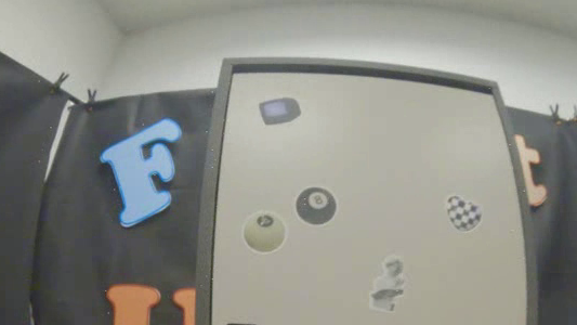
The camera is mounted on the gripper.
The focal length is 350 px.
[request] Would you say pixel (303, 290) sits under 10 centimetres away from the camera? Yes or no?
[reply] No.
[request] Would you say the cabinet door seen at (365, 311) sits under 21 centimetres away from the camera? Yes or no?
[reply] No.
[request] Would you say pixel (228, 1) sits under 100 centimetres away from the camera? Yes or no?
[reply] No.
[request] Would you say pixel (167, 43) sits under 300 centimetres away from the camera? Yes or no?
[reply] Yes.
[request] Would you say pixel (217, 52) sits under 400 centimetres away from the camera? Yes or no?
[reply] Yes.
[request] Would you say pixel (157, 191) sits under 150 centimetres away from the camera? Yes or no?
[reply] Yes.
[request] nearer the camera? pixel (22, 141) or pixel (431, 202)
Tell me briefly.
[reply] That would be pixel (431, 202).
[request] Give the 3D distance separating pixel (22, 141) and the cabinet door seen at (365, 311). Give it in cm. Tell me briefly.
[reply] Around 115.9 centimetres.
